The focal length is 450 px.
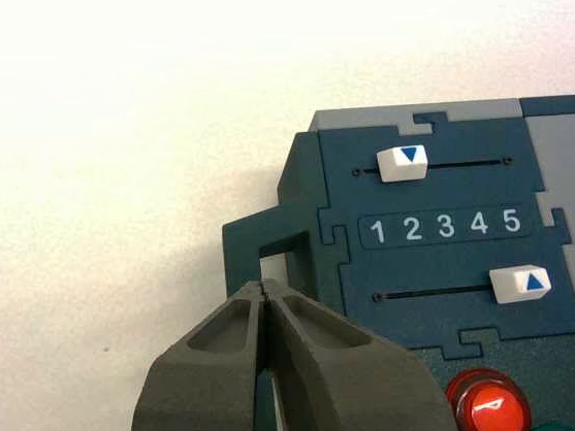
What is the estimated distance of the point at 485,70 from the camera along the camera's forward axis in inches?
11.52

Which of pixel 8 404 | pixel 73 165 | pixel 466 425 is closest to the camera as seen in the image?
pixel 466 425

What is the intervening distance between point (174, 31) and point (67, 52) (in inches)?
2.56

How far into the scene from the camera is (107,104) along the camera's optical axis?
0.25 metres

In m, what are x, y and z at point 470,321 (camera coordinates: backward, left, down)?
(-0.194, -0.075, 0.044)

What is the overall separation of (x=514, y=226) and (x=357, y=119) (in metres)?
0.08

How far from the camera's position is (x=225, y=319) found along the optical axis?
0.10 metres

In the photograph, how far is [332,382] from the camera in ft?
0.25

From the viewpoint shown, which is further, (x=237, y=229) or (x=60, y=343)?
(x=60, y=343)

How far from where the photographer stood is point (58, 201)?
23.1 cm

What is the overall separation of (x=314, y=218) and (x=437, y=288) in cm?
5.9

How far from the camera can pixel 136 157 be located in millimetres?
243

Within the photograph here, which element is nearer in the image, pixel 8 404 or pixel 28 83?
pixel 8 404

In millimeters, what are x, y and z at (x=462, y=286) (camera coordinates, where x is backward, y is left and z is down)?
(-198, -73, 30)

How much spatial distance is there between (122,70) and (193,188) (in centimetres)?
8.5

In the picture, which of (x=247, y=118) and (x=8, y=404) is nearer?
(x=8, y=404)

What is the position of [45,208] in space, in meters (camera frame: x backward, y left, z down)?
(-0.230, 0.132, -0.004)

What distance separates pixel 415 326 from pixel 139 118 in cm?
18.0

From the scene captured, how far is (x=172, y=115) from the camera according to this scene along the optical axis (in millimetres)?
253

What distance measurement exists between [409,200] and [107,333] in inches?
6.31

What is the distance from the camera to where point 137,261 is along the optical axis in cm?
23.0

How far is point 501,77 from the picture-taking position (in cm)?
29.3

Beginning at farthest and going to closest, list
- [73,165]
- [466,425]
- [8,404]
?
[73,165] → [8,404] → [466,425]
